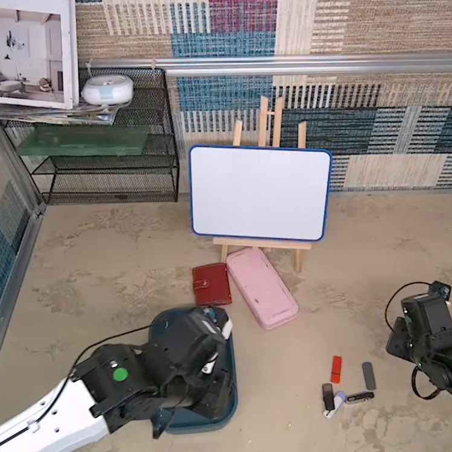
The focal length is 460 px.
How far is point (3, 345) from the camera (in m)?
0.969
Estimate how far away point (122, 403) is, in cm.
47.6
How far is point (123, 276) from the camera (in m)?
1.081
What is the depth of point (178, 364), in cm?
54.5
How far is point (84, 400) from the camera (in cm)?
47.5
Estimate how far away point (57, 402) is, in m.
0.470
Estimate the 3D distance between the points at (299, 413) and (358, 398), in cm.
11.7
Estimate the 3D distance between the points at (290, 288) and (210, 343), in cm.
51.6
